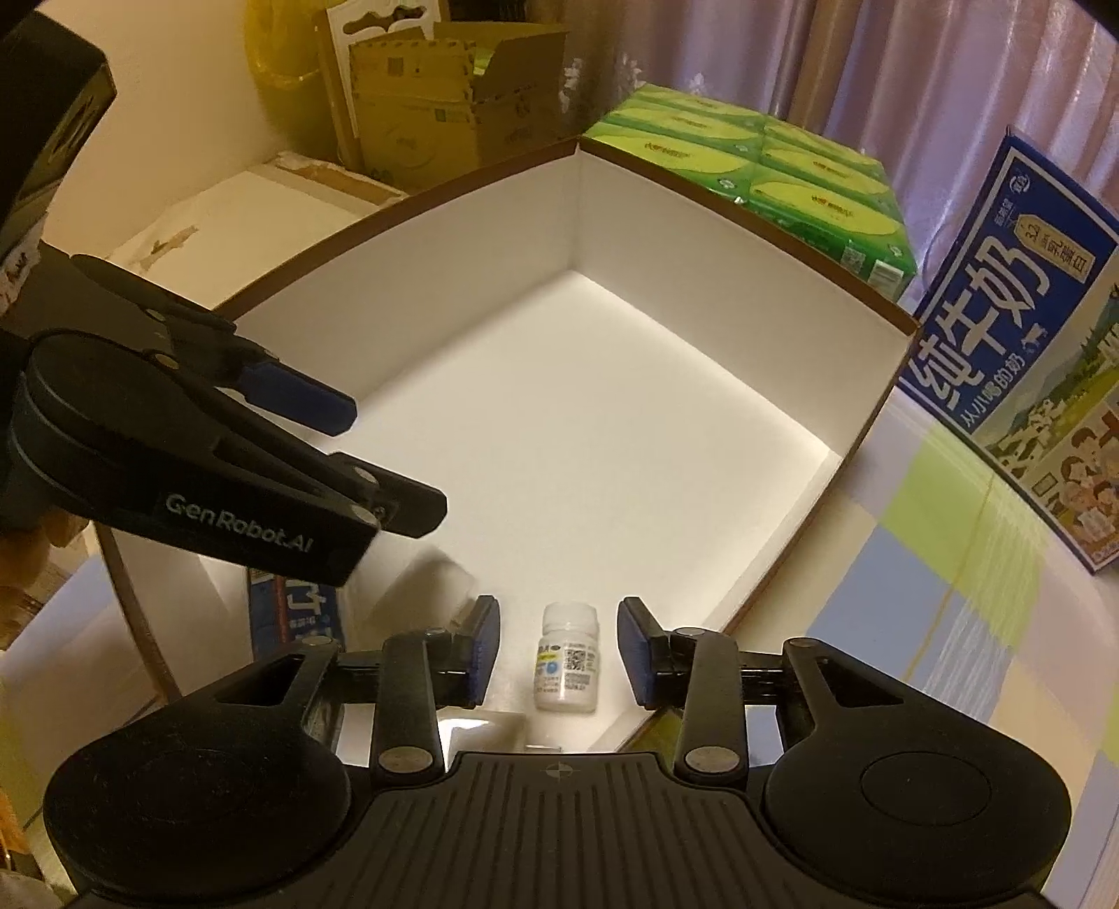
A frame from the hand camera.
What's the distance to the upright bottle at pixel x=568, y=658 from the camera position? (Unit: inches) Tell me briefly. -> The distance between the lens and the upright bottle at pixel x=568, y=658 is 9 inches.
Tell me if the upright bottle at pixel x=568, y=658 is wider than 0.49 inches. Yes or no? -> yes
